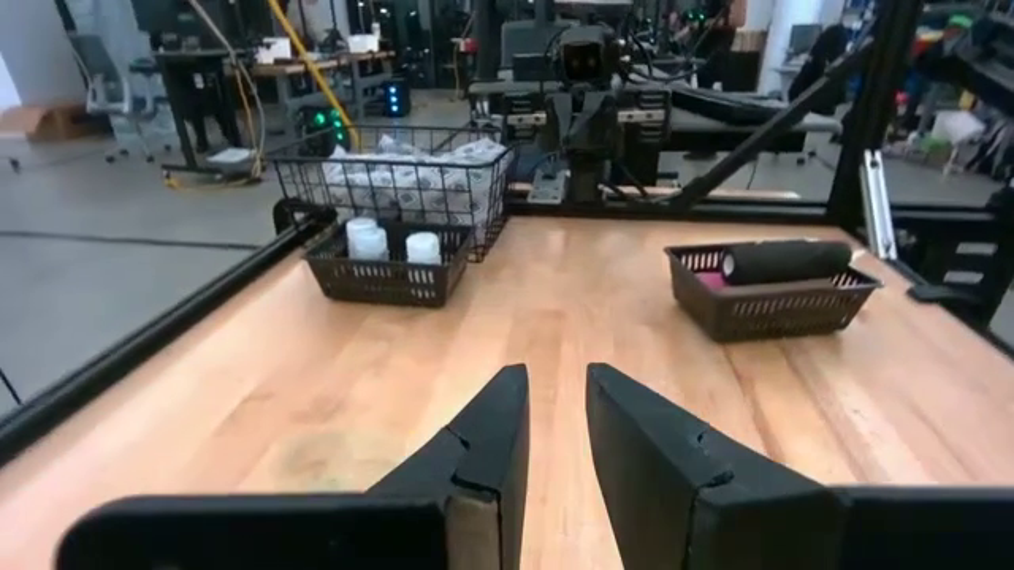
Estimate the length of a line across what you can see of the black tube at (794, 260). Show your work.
Actual size ≈ 11.2 cm
Edge pixels: (721, 265), (851, 257)
Apparent size = √((851 - 721)² + (265 - 257)²) = 130 px
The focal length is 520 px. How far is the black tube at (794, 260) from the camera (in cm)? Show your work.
Depth = focal length × actual size / apparent size = 520 × 11.2 / 130 = 44.8 cm
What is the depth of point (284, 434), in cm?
35.4
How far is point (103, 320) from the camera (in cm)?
216.8
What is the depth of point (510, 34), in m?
1.082
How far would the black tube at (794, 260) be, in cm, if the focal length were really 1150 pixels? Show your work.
Depth = focal length × actual size / apparent size = 1150 × 11.2 / 130 = 99.1 cm
